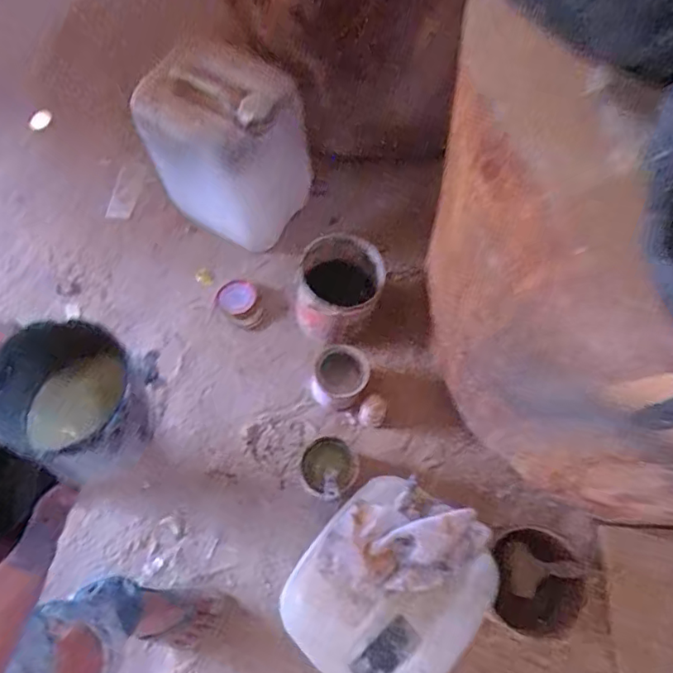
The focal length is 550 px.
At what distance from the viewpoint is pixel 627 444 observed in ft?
2.304

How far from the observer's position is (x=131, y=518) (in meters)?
1.107

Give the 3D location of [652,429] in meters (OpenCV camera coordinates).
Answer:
(0.362, 0.106, 0.628)

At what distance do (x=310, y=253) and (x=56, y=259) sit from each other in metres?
0.612

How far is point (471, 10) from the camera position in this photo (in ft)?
2.681

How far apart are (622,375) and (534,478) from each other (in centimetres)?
54.2

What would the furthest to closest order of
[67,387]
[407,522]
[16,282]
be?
[16,282] → [407,522] → [67,387]

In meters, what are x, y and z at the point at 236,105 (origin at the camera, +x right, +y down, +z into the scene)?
(-0.187, -0.430, 1.022)

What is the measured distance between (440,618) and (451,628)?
1.8cm

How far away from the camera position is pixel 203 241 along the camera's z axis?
1334 mm

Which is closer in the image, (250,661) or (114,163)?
(250,661)

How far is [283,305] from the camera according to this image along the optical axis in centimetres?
124.1

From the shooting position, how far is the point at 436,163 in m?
1.182

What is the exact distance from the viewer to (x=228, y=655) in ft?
3.363

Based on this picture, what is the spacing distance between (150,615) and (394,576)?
571 mm

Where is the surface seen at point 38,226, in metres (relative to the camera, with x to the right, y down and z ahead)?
(-0.723, -0.268, 1.331)

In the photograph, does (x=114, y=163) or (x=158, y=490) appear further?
(x=114, y=163)

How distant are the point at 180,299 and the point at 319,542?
724 mm

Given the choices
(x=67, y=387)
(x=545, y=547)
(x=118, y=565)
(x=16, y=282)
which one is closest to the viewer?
(x=67, y=387)

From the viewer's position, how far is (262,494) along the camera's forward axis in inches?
44.99

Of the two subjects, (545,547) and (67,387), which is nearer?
(67,387)

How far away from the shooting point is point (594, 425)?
72.9cm

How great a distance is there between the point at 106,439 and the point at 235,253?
3.431ft
